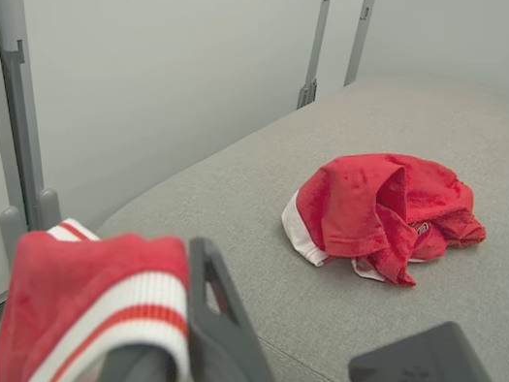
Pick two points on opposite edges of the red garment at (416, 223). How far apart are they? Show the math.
True span ~ 22.0 cm
Edge pixels: (296, 194), (482, 239)
Span in pixels = sqrt((482 - 296)**2 + (239 - 194)**2) = 191 px
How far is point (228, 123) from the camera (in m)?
1.29
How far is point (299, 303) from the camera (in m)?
0.47
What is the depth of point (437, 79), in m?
1.20
